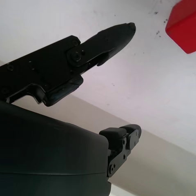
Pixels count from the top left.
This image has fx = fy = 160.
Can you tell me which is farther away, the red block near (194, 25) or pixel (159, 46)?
pixel (159, 46)
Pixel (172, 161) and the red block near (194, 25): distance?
56.8 centimeters
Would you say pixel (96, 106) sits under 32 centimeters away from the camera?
no
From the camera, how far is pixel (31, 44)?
44.6 centimeters
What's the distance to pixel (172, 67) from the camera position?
29.7 centimeters
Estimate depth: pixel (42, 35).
39.1 centimeters
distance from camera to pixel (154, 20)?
23.5 centimeters
